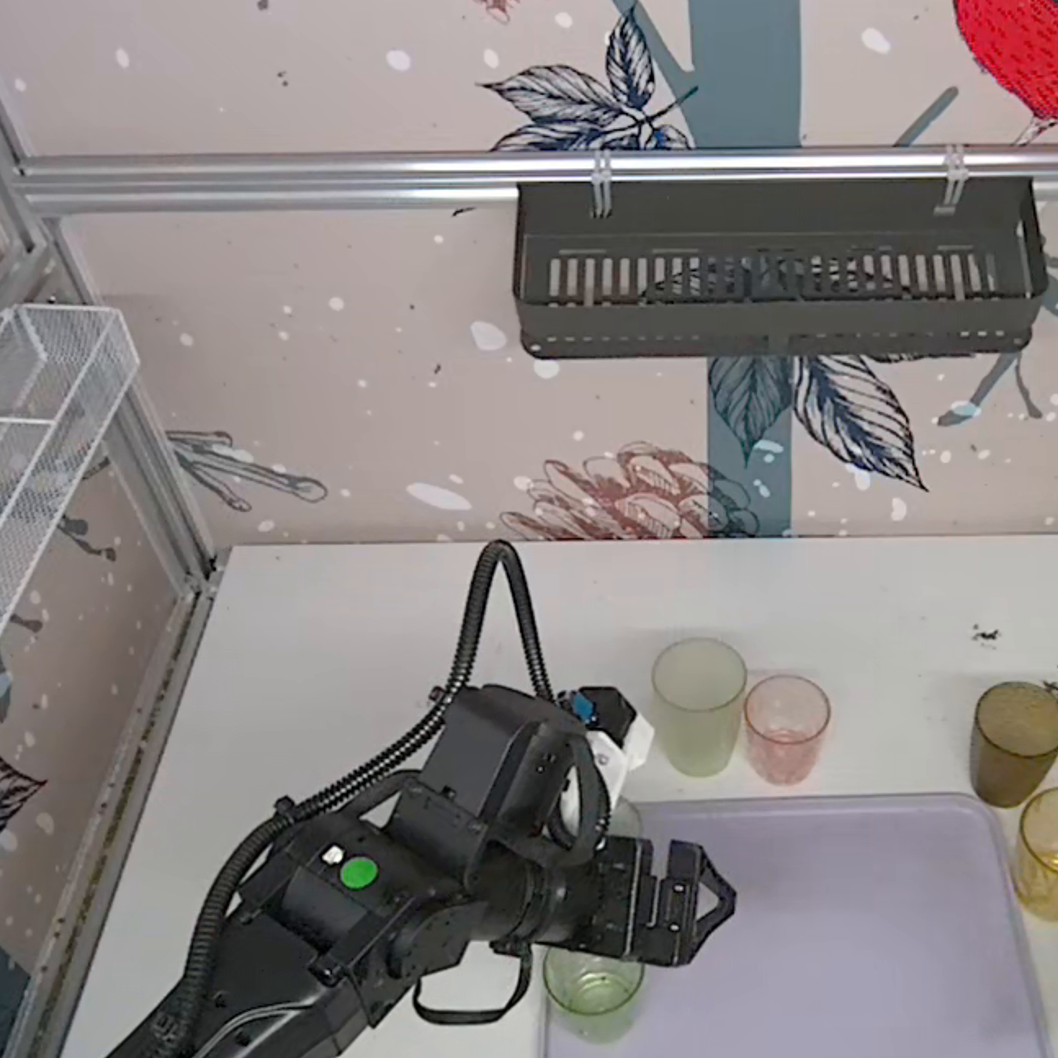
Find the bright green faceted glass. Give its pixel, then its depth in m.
(599, 995), 0.914 m
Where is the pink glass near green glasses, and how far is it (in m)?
(785, 717), 1.056 m
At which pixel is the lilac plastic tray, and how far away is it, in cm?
(856, 954), 94.3 cm
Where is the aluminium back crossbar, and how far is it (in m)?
(54, 177), 0.964 m
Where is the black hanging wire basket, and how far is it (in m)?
(604, 270), 0.952 m
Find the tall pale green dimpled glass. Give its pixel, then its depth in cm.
(697, 684), 98.6 cm
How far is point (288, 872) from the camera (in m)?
0.51
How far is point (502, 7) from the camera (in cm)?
87.7
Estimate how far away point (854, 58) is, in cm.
90.5
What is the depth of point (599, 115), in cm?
93.7
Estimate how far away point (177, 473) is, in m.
1.20
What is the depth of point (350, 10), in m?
0.88
